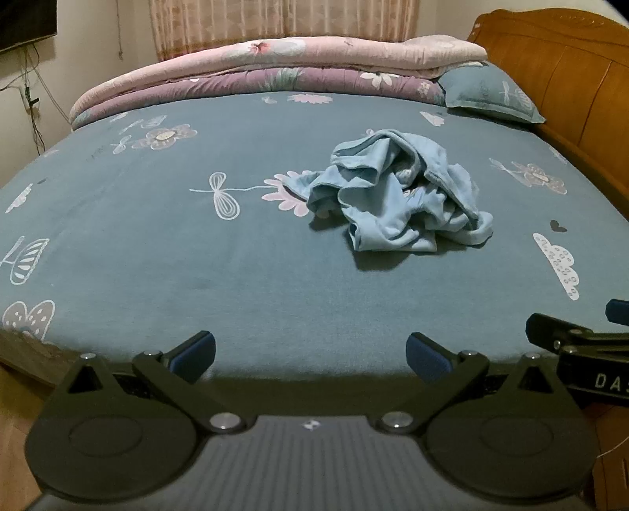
I want to know how far the blue garment seen at 398,196 is from the camera. No need to be exact.
33 centimeters, roughly.
Has the spot at pixel 443,320 got more than 20 centimeters of space between it and the camera? Yes or no?
Yes
Does the bed sheet seen at 196,255 appear closer to the camera than the spot at pixel 194,42 in this picture? Yes or no?
Yes
Between the spot at pixel 111,254 and the spot at pixel 328,115, which is nearer the lens?
the spot at pixel 111,254
Which object has the greater depth, the spot at pixel 133,399 or the spot at pixel 254,26?
My answer is the spot at pixel 254,26.
Kindly provide the distance between the blue garment seen at 398,196 and the bed sheet seen at 196,255. No need to be exact.
Roughly 25 centimeters.
